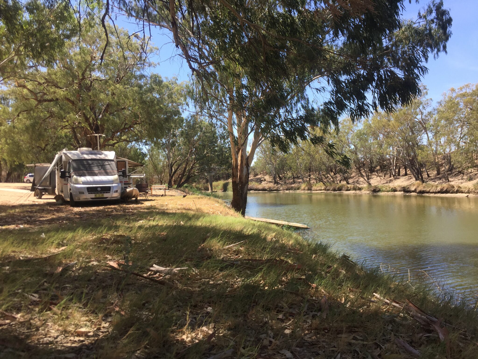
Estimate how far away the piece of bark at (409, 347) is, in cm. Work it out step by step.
Edges: (395, 338), (419, 356)
Actual span ~ 28.7 cm
Apparent span = sqrt((419 - 395)**2 + (356 - 338)**2) = 30 px
Focal length ~ 310 px
Depth = focal length * actual span / apparent span = 310 * 28.7 / 30 = 296.6 cm
